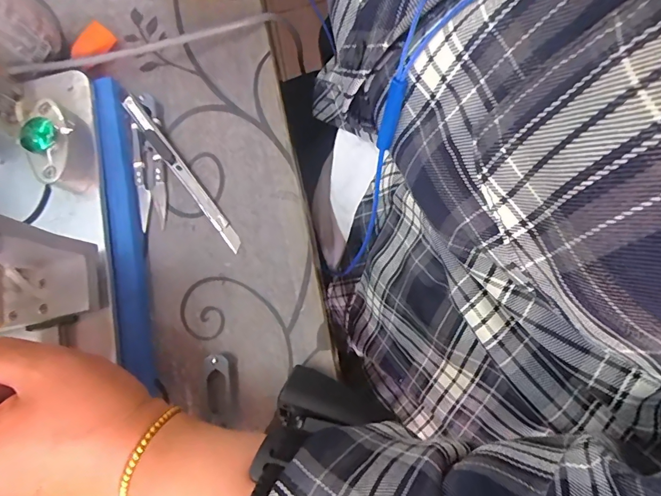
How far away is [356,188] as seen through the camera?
300mm

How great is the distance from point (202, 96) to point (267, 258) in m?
0.14

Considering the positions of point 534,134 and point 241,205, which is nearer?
point 534,134

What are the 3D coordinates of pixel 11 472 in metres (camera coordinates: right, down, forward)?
(-0.145, 0.103, 0.189)

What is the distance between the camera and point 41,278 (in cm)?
25.7

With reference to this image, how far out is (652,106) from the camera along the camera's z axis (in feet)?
0.24

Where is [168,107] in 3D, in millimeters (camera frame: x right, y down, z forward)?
(-123, -107, 311)

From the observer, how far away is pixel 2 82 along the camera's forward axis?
300 mm

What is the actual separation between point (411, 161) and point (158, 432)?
181 millimetres

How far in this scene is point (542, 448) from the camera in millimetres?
178

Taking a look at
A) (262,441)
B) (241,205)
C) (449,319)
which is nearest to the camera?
(262,441)

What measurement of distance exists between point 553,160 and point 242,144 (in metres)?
0.24

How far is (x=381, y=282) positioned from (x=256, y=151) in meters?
0.13

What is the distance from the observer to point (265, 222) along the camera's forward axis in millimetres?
291

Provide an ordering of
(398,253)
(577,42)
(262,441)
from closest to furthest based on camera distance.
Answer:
(577,42)
(262,441)
(398,253)

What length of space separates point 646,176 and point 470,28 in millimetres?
75

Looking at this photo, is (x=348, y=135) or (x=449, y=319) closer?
(x=449, y=319)

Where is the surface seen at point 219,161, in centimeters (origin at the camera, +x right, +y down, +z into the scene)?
(-8.2, -6.4, 30.2)

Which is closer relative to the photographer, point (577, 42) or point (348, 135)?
point (577, 42)

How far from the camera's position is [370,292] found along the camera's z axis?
293 mm

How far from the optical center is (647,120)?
0.07m

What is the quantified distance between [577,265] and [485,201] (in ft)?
0.12

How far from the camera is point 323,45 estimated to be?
406mm
